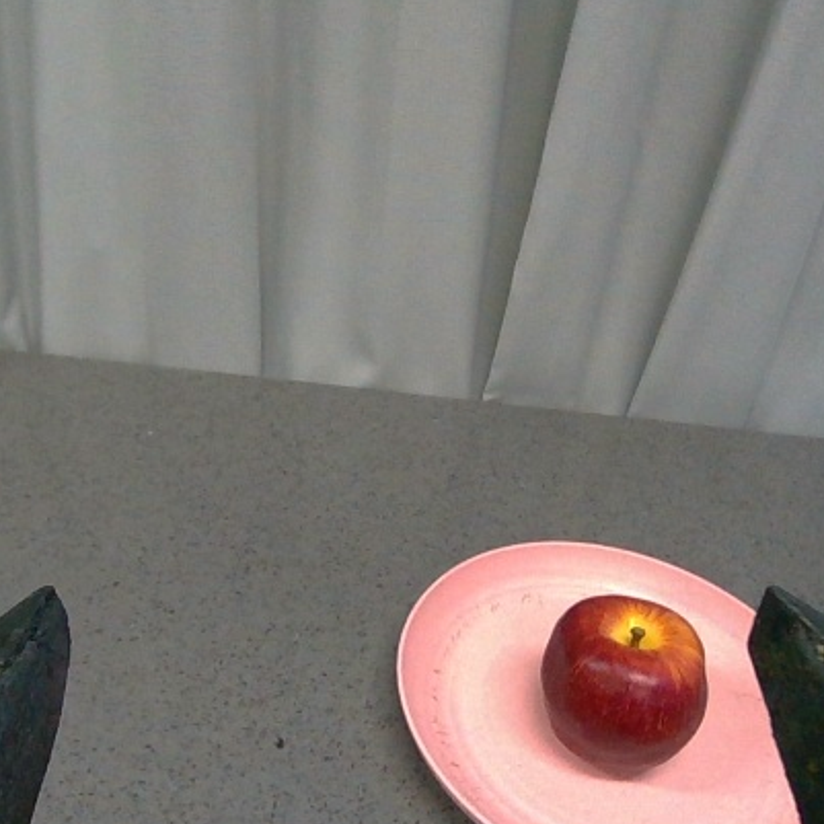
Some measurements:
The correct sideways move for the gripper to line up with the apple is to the right.
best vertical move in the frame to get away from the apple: up
